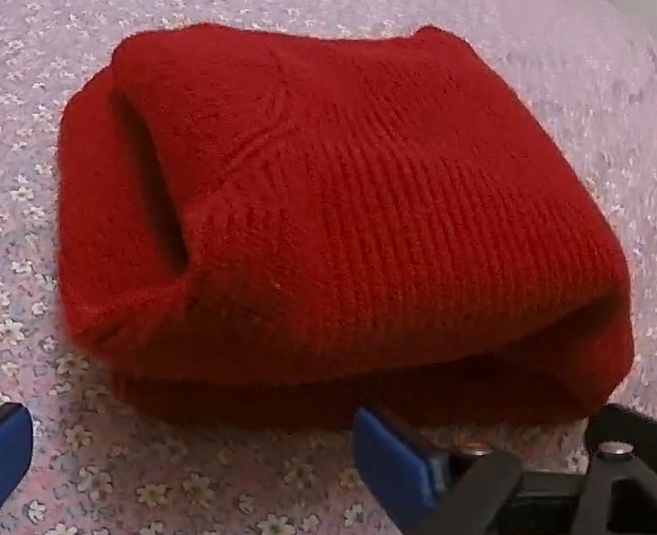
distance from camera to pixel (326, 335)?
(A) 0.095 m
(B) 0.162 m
(B)
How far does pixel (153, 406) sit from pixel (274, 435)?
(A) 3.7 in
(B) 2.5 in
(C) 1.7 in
(C)
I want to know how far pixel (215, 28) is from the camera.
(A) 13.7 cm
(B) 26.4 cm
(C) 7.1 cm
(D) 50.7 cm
(B)
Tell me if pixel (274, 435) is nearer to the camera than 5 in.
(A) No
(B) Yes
(A)
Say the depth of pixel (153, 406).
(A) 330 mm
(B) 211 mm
(B)
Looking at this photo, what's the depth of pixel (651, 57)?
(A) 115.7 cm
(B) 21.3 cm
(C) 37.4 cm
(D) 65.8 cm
(D)
